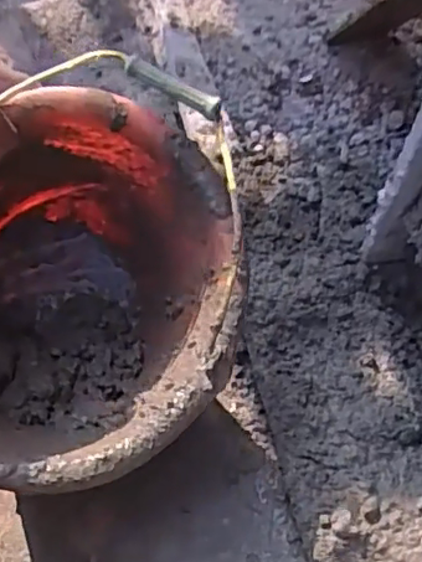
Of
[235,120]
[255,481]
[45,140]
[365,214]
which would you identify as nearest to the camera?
[45,140]

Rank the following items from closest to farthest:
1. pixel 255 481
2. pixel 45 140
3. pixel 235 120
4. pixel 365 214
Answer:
pixel 45 140 < pixel 255 481 < pixel 365 214 < pixel 235 120

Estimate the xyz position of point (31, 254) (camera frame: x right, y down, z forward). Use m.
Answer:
(-0.179, -0.025, 0.692)

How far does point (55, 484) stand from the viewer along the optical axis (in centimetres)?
48.7

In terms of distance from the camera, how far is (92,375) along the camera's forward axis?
633mm

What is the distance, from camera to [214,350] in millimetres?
516

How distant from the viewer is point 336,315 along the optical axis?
69.3cm

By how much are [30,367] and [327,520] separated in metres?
0.296

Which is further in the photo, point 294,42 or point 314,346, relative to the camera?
point 294,42

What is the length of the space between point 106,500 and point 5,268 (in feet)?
0.814

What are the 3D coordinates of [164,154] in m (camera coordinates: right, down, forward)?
(-0.037, -0.099, 0.563)

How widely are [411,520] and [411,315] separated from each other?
0.238 m

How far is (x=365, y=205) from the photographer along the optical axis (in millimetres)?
816

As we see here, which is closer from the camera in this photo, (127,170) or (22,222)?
(127,170)

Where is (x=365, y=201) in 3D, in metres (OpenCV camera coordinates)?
(0.175, -0.088, 0.820)

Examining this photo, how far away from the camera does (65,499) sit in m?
0.625

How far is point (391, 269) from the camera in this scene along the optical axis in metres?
0.774

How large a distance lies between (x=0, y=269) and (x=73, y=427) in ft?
0.654

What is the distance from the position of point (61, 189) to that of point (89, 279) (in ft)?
0.346

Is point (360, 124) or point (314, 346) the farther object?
point (360, 124)

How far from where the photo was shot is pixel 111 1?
3.081 ft

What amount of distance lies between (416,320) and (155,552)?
0.365 metres

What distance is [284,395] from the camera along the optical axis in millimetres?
641
